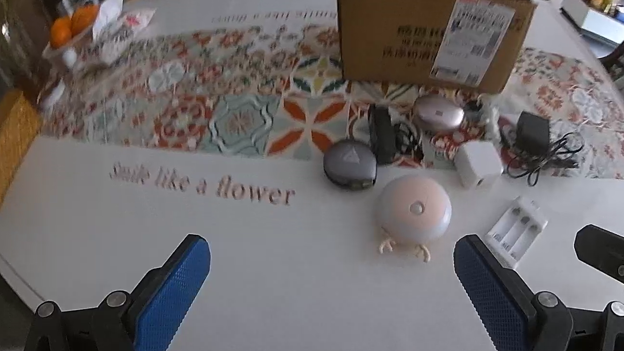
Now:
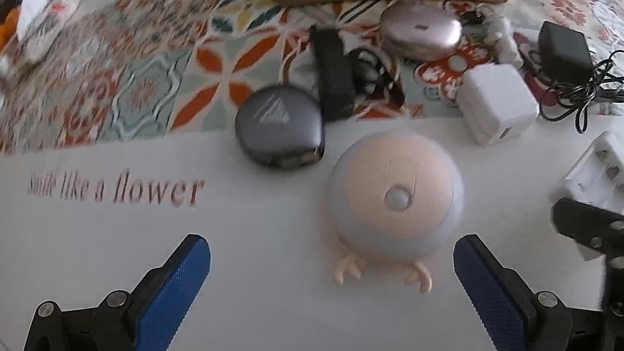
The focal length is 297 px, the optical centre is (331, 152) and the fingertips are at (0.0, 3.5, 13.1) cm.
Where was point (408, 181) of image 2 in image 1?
[423, 200]
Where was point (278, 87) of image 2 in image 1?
[350, 141]
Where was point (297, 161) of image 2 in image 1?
[360, 185]
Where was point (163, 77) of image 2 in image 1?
[257, 114]
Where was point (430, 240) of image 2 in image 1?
[431, 234]
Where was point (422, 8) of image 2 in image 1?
[441, 99]
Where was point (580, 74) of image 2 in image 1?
[540, 149]
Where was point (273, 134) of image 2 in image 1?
[349, 169]
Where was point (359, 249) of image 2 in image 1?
[393, 235]
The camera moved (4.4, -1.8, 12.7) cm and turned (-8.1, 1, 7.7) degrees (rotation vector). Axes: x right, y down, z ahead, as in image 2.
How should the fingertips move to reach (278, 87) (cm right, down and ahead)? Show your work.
In image 1: (350, 141)
Lens distortion: small
Corrected for the turn = (350, 141) rotated by (8.1, -1, -7.7) degrees = (341, 96)
Shift in x = 341 - 278 = 63 px
Pixels from centre = 341 - 331 = 10 px
Depth = (focal length * move right - pixels from centre * move ahead) / shift = (297 * 4.4 - 10 * 12.7) / 63 = (1306.8 - 127) / 63 = 1179.8 / 63 = 18.7 cm
Right of the camera = (x - centre x) * depth / focal length = (278 - 331) * 18.7 / 297 = -3.3 cm
Down from the camera = (y - centre y) * depth / focal length = (87 - 152) * 18.7 / 297 = -4.1 cm
From the fingertips = (right, down, depth) - fingertips = (-3.3, -4.1, 18.7) - (0.0, 3.5, 13.1) = (-3.3, -7.6, 5.6) cm
Between the fingers? no
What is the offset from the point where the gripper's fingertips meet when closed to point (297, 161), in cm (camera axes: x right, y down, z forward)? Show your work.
In image 1: (360, 185)
Lens distortion: small
Corrected for the turn = (360, 185) rotated by (8.1, -1, -7.7) degrees = (356, 139)
Shift in x = 356 - 297 = 59 px
Pixels from centre = 356 - 331 = 25 px
Depth = (focal length * move right - pixels from centre * move ahead) / shift = (297 * 4.4 - 25 * 12.7) / 59 = (1306.8 - 317.5) / 59 = 989.3 / 59 = 16.8 cm
Right of the camera = (x - centre x) * depth / focal length = (297 - 331) * 16.8 / 297 = -1.9 cm
Down from the camera = (y - centre y) * depth / focal length = (161 - 152) * 16.8 / 297 = 0.5 cm
From the fingertips = (right, down, depth) - fingertips = (-1.9, 0.5, 16.8) - (0.0, 3.5, 13.1) = (-1.9, -3.0, 3.7) cm
Between the fingers? no
